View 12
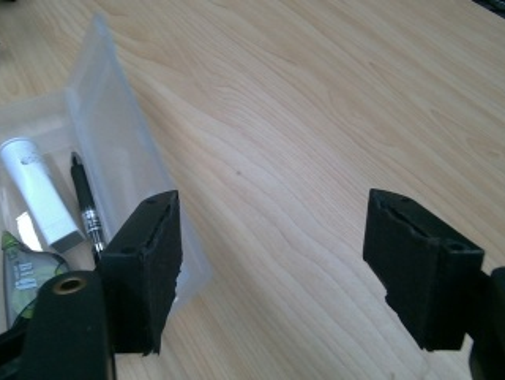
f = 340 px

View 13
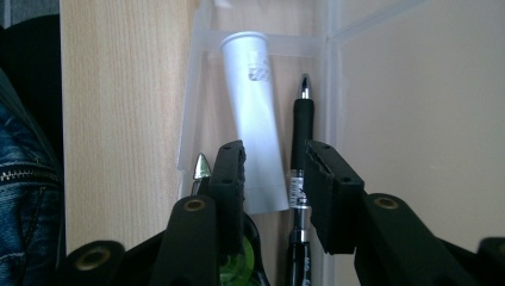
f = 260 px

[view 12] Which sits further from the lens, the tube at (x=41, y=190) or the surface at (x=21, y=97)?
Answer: surface at (x=21, y=97)
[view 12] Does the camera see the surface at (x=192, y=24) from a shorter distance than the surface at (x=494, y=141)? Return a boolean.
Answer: false
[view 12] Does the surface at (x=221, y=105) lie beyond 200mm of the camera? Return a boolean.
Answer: true
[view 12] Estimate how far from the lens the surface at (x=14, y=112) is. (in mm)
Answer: 277
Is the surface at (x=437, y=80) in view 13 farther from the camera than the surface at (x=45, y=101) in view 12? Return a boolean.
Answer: false
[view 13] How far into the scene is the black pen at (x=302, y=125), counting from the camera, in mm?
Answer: 141
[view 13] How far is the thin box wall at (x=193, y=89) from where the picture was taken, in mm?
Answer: 149
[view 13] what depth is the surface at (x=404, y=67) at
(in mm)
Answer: 154
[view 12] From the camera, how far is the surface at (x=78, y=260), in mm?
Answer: 221
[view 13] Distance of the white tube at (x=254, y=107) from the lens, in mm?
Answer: 130
